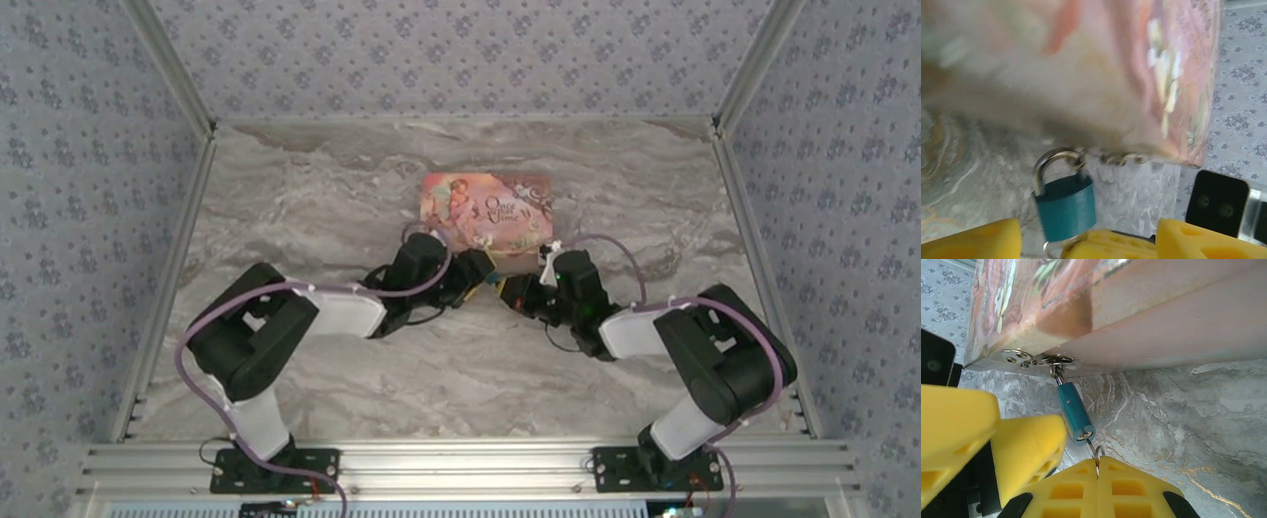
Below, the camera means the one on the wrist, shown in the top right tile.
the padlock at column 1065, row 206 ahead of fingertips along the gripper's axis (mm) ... 14
